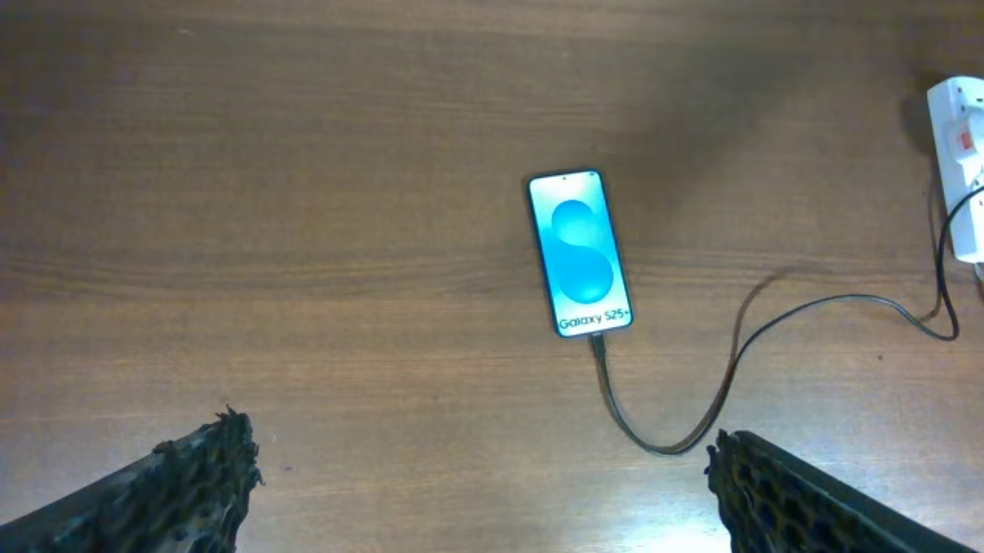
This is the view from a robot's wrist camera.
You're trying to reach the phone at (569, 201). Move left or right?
Right
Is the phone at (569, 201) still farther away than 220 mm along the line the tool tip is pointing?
Yes
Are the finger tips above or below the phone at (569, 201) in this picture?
Below
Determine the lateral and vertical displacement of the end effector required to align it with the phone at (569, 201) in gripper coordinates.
76 mm right and 78 mm down
